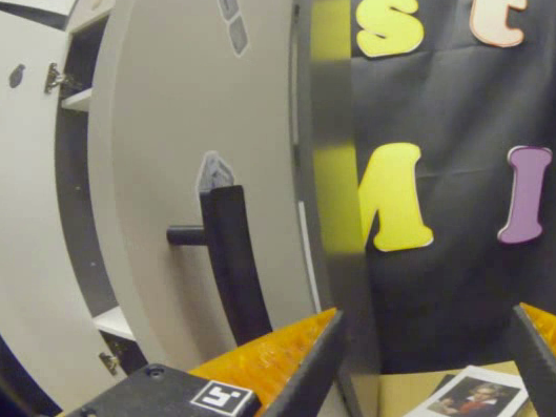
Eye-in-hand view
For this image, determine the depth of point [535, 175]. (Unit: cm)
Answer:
63.5 cm.
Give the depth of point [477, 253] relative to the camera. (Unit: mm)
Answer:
731 mm.
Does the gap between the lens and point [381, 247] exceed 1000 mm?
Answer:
No.
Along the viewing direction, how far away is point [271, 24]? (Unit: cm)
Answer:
28.3 cm.
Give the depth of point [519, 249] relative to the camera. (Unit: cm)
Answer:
67.9 cm.
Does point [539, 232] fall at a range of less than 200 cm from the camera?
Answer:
Yes.
